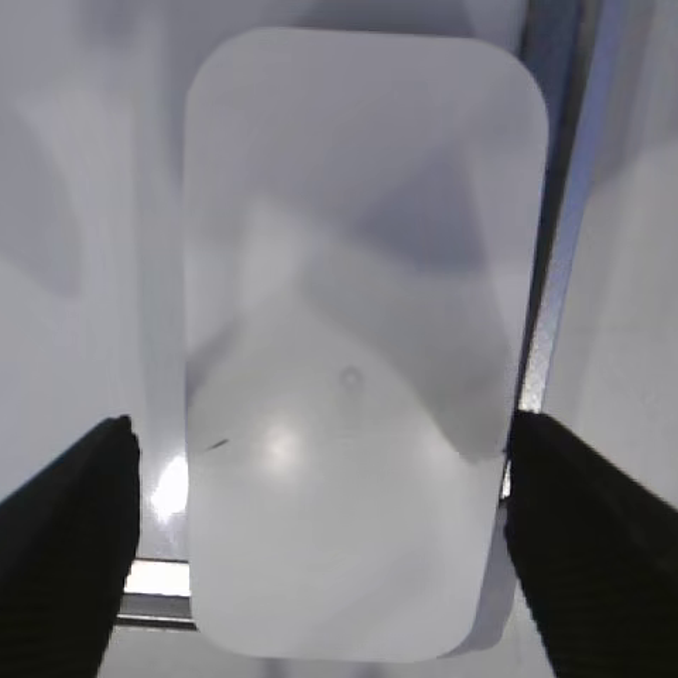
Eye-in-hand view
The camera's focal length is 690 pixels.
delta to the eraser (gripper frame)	0.007 meters right, 0.018 meters up, 0.010 meters forward
